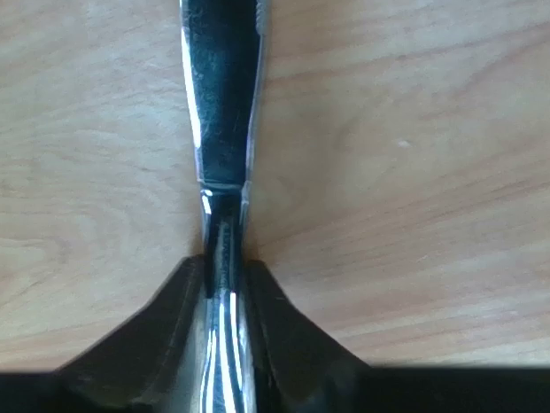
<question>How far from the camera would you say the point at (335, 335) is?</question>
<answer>approximately 15.2 cm</answer>
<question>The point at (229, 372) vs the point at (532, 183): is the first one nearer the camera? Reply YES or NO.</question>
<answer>NO</answer>
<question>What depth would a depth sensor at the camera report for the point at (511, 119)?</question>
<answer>approximately 11.8 cm</answer>
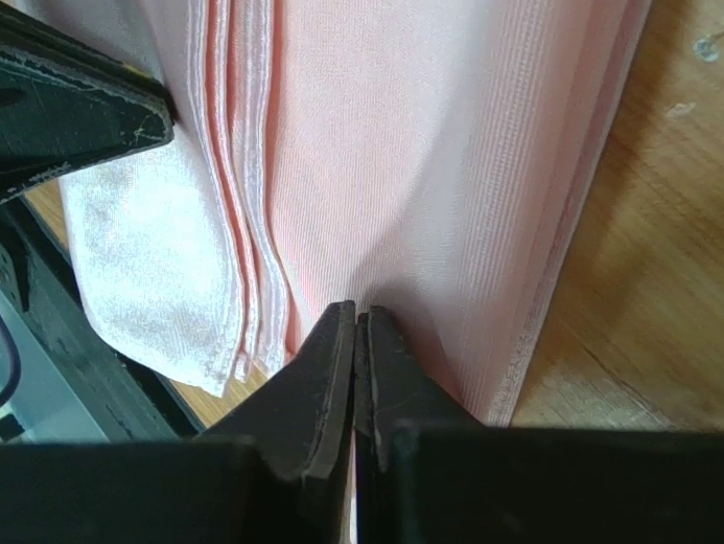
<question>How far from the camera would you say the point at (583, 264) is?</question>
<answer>approximately 10.7 cm</answer>
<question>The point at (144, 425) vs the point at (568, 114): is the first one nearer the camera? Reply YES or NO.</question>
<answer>NO</answer>
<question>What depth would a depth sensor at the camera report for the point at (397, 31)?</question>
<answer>approximately 11.0 cm</answer>
